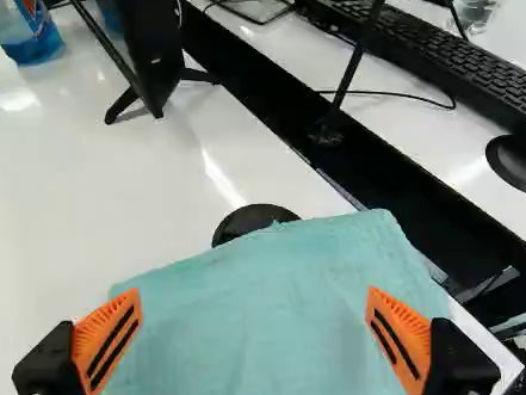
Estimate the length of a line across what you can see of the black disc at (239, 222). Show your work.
Actual size ~ 7.0 cm
Opposite edges: (214, 231), (285, 208)
Size in the image = sqrt((285 - 214)**2 + (231 - 208)**2) = 75 px
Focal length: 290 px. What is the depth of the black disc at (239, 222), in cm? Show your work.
Depth = focal length * actual size / size in the image = 290 * 7.0 / 75 = 27.1 cm
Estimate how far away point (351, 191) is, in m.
0.347
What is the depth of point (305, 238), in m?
0.230
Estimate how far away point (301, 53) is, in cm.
40.9
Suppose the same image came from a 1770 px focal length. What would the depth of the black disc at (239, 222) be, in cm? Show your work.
Depth = focal length * actual size / size in the image = 1770 * 7.0 / 75 = 165.2 cm
